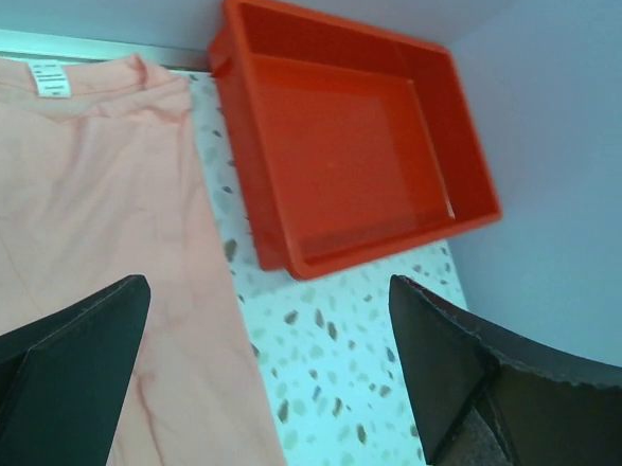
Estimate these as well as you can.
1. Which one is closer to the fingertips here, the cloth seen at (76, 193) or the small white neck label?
The cloth.
